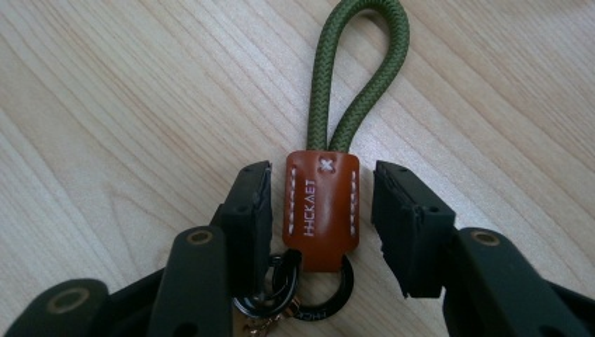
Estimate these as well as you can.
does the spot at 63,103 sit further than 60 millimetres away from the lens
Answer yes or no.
Yes

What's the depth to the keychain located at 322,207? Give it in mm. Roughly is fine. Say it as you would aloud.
Ninety-seven millimetres

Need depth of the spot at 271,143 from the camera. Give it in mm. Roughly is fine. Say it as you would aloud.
One hundred thirteen millimetres

